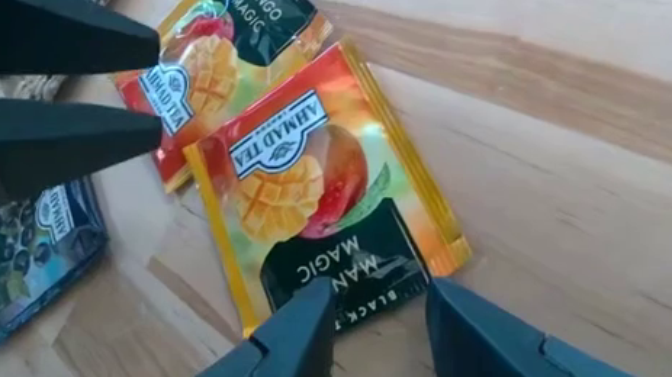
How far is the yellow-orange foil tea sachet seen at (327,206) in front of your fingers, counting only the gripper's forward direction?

~2.2 cm

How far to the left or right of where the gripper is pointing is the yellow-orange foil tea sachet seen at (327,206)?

1.5 cm left

